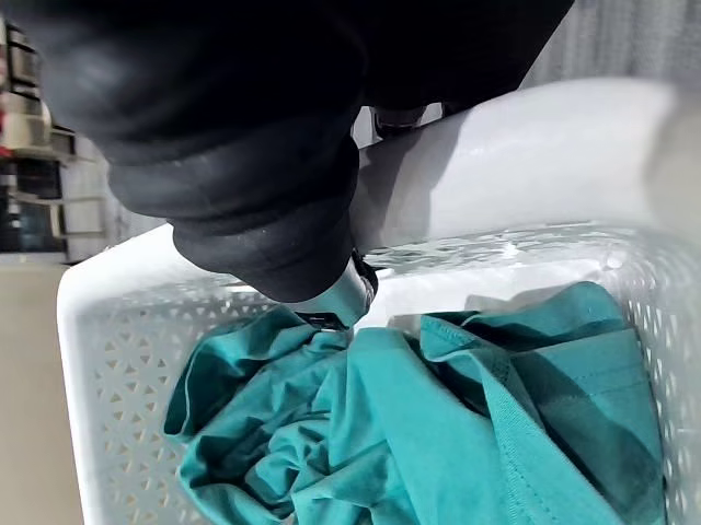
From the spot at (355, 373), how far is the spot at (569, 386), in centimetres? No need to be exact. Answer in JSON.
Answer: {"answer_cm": 10}
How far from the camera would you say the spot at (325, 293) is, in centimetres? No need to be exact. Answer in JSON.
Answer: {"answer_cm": 7}
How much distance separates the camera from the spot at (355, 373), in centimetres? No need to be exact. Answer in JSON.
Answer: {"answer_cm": 18}
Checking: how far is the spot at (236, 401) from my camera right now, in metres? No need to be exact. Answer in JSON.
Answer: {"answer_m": 0.21}
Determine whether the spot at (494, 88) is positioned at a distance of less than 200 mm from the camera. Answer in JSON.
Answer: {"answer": true}
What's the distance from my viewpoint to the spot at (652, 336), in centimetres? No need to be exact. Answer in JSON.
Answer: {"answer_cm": 13}
